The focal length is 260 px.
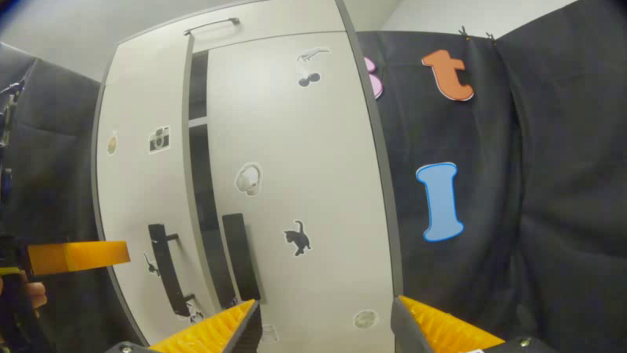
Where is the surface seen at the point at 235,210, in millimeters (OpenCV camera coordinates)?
(-118, 57, 366)

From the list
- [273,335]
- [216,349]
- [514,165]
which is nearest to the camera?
[216,349]

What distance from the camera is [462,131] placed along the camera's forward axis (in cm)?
79.4

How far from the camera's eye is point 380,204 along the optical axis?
366mm

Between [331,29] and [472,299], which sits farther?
[472,299]

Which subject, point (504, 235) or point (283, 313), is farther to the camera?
point (504, 235)

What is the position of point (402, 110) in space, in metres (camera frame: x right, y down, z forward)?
(0.313, -0.270, 0.830)

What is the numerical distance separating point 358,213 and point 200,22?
52.8 cm

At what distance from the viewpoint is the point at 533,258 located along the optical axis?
652 millimetres

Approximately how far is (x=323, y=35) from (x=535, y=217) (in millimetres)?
962

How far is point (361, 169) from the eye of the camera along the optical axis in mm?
371

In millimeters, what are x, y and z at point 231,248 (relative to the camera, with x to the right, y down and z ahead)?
(-121, 118, 344)

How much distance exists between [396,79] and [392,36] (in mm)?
245

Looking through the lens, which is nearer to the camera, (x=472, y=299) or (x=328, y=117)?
(x=328, y=117)

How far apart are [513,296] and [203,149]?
4.252ft

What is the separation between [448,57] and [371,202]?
87.9cm

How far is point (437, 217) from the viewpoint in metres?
0.796

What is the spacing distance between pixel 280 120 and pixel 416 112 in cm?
63.0

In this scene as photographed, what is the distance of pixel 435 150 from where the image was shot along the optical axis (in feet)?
2.646

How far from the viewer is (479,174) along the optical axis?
2.538ft

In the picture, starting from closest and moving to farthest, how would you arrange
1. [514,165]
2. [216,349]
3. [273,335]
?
1. [216,349]
2. [273,335]
3. [514,165]

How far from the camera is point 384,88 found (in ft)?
2.773

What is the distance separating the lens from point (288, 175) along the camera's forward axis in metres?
0.370
